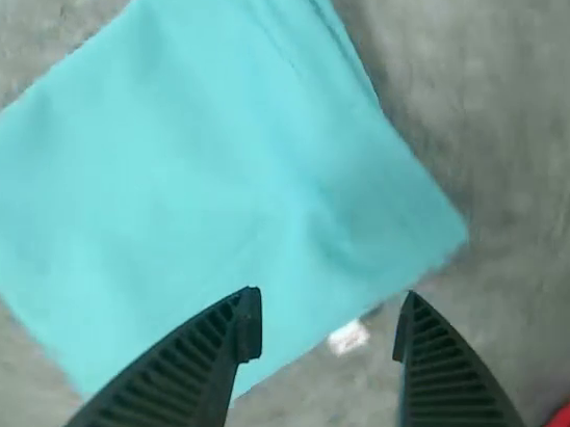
**Question:** Compared with the point at [154, 421], is the point at [230, 255] closer to the camera? Return a boolean.
**Answer:** False

**Question:** How far does the camera sit from the small white label located at [347, 340]?
**Answer:** 20.8 cm

**Question:** Distance of the point at [211, 397] from the lens?
**Answer:** 9.4 cm

**Question:** How far from the camera would you say the point at [337, 76] is?
**Answer:** 19.5 cm

**Question:** Tell me how far it is between the point at [154, 421] and the small white label located at [347, 340].
**Answer:** 13.7 cm

**Question:** In this picture, how far from the camera is the point at [499, 157]?
**Answer:** 20.0 cm

**Question:** Please report the distance between the lens and the point at [205, 285].
**Answer:** 20.6 cm

